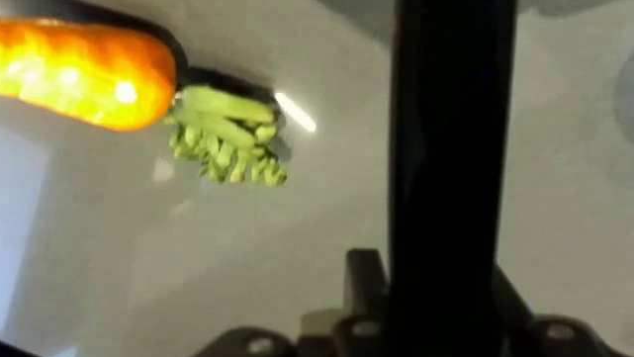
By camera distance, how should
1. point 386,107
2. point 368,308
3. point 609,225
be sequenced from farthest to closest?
point 609,225 > point 386,107 > point 368,308

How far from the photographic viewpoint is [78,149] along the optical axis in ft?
1.196

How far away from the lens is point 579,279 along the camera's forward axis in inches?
18.25

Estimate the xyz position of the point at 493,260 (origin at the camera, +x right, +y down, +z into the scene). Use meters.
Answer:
(0.033, 0.016, 0.138)

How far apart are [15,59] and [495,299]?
0.643 ft

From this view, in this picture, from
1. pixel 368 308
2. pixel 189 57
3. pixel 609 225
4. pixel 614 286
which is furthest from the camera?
pixel 614 286

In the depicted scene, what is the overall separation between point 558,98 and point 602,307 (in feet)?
0.686

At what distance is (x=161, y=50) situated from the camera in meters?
0.296

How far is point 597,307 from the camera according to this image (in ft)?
1.615

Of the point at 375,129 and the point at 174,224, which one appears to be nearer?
the point at 375,129

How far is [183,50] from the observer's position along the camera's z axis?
0.318m

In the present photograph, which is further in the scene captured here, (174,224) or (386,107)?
(174,224)

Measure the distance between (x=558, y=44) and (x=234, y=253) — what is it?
219 mm

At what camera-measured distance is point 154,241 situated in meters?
0.427

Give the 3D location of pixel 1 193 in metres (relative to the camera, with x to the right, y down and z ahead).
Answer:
(-0.172, 0.008, 0.391)

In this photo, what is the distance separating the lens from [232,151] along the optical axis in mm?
334

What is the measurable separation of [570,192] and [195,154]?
20.3cm

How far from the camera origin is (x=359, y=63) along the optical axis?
12.82 inches

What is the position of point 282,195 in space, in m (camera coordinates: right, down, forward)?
(-0.019, 0.009, 0.395)

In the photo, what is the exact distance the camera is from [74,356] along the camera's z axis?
540 mm

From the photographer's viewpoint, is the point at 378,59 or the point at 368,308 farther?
the point at 378,59

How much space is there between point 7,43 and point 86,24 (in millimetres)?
50

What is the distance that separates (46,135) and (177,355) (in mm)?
243
